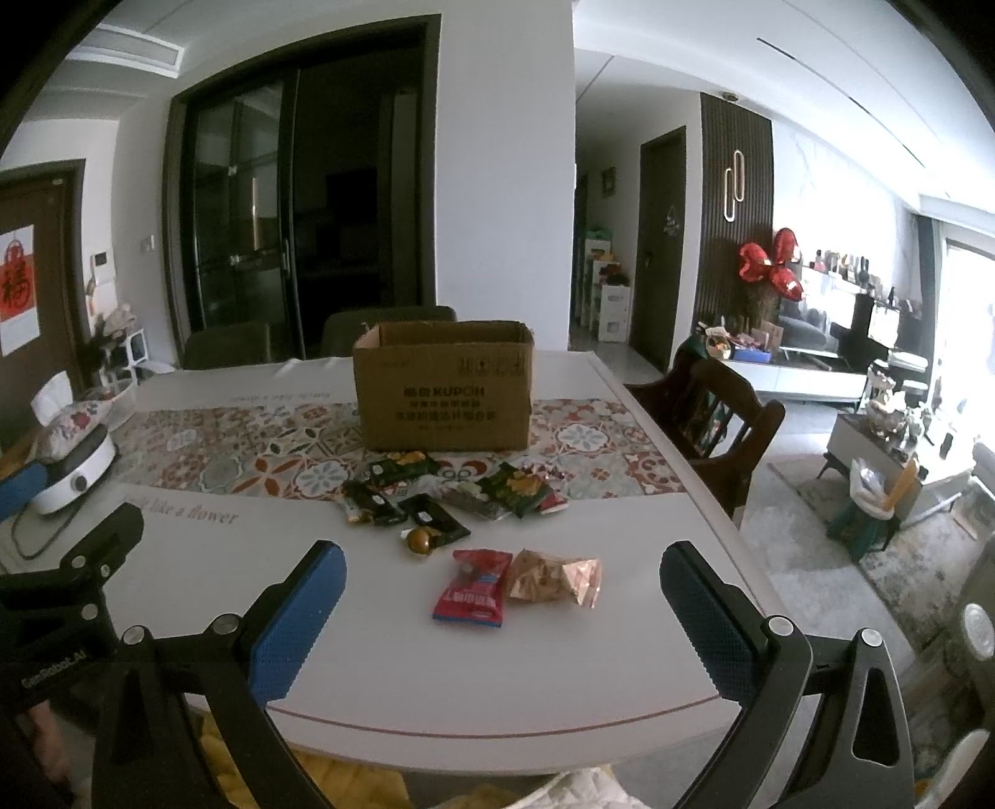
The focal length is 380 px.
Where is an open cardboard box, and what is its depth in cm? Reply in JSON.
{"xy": [445, 391], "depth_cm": 47.7}
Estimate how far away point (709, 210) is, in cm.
205.5
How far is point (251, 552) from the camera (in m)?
0.33
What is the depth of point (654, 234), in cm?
295.2
